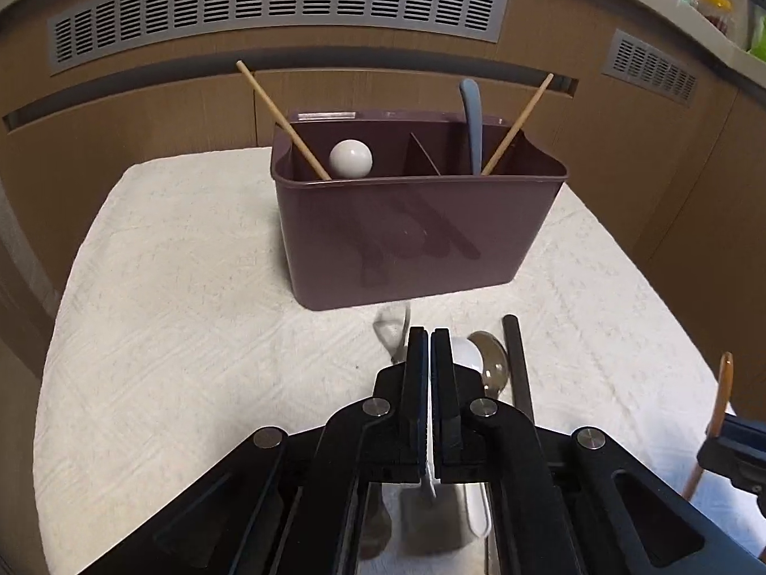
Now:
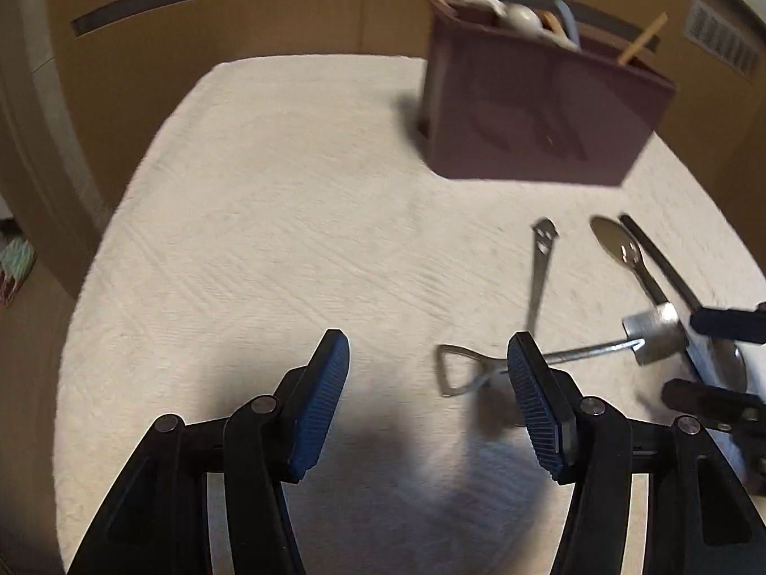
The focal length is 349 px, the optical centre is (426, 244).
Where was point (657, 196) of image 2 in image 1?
[557, 281]
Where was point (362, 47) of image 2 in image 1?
[259, 138]
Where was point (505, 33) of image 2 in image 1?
[331, 182]
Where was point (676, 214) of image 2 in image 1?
[578, 297]
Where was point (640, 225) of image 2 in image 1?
[523, 330]
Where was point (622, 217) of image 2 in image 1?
[505, 320]
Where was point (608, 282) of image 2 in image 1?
hidden
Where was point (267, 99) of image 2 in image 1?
[161, 220]
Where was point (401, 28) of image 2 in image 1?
hidden
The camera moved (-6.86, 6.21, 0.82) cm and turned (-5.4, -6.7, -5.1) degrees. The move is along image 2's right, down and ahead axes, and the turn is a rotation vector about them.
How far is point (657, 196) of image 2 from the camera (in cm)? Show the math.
In image 1: (557, 281)
Lens distortion: too large to triangulate
Depth ≈ 27.3 cm
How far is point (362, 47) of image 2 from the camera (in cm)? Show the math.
In image 1: (259, 138)
Lens distortion: too large to triangulate
Depth ≈ 38.1 cm
